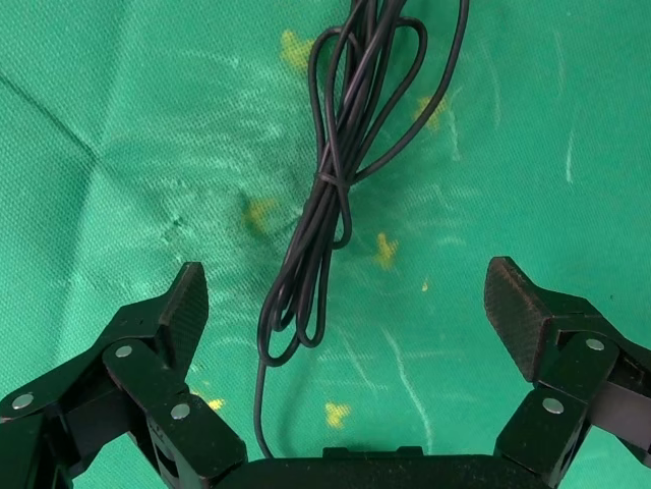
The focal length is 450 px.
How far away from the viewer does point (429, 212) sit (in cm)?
18.8

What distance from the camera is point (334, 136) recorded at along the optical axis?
150 mm

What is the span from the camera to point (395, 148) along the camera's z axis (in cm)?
16.6

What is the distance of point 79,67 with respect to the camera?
5.62 inches

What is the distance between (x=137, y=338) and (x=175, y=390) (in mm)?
24

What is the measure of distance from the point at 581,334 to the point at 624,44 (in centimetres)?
15.1

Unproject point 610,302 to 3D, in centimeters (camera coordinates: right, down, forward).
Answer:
(14.4, 2.9, 22.6)

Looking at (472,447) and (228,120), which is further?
(472,447)

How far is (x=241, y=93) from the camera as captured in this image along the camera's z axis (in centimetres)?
15.7

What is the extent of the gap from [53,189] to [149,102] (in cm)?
4.5

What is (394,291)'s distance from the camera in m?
0.20

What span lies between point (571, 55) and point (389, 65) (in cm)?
8.0

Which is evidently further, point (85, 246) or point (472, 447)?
point (472, 447)

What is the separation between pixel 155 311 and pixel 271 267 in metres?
0.07

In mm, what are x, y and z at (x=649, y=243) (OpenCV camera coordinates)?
(161, 0, 222)

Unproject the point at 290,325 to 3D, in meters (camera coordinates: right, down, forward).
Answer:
(-0.015, 0.034, 0.186)

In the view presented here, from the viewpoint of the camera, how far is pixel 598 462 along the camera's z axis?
10.14 inches

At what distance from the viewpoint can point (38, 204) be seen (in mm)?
151

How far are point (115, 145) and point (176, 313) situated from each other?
0.07 m

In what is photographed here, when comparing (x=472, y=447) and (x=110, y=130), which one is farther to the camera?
(x=472, y=447)

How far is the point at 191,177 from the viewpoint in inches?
6.34
